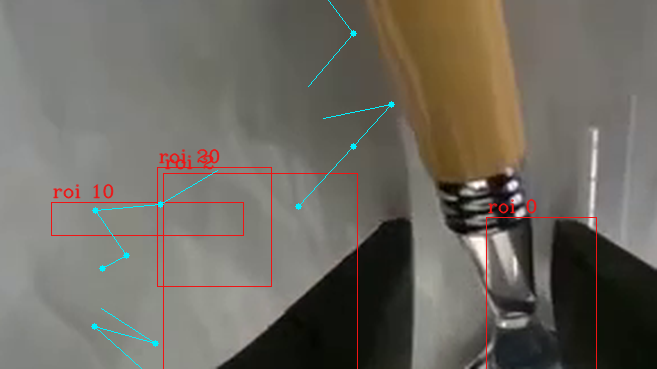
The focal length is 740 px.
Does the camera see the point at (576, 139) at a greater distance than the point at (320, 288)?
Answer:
yes
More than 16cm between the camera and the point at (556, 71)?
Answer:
no
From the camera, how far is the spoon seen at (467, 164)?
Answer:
Its depth is about 9.5cm.
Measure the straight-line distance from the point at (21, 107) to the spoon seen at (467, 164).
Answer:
7.1cm or so.
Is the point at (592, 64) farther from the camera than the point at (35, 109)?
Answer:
no
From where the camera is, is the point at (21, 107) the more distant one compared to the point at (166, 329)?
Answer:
no
